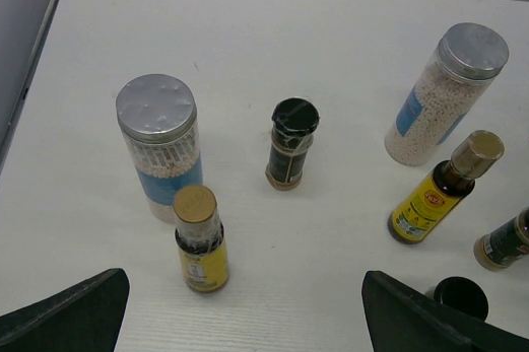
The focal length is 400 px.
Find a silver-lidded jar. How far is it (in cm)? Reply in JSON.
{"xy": [156, 107], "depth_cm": 28.4}
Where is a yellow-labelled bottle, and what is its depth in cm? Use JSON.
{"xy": [450, 183], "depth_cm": 32.2}
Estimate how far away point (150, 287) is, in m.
0.38
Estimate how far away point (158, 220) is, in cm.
41.0
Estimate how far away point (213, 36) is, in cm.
52.0
